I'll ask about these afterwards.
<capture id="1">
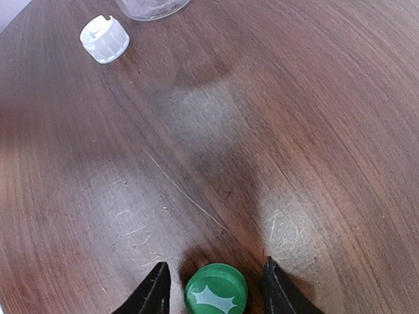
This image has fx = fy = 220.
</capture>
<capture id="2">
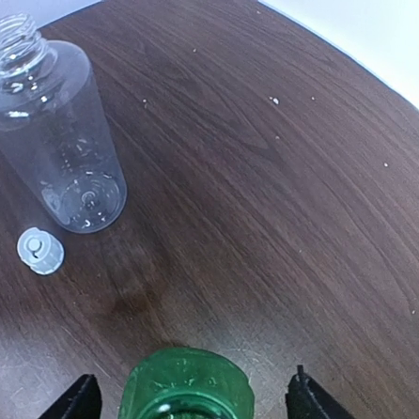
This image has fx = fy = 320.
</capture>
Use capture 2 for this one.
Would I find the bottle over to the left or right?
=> left
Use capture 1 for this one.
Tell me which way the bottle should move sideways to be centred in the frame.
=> right
